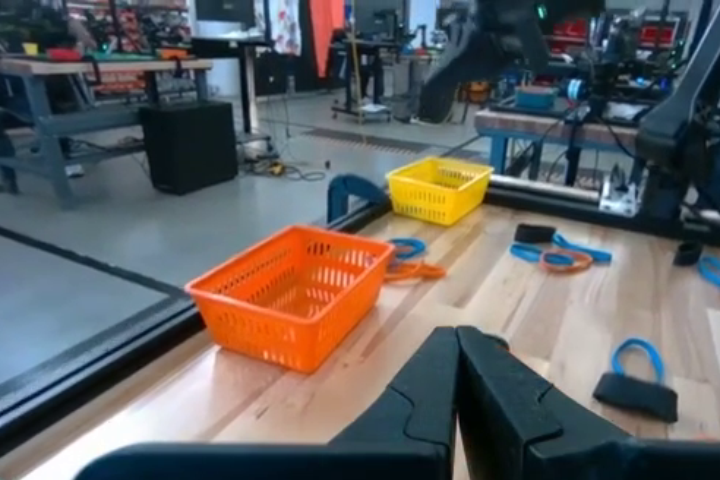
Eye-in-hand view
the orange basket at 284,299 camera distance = 45.2 cm
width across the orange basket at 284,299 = 12.6 cm
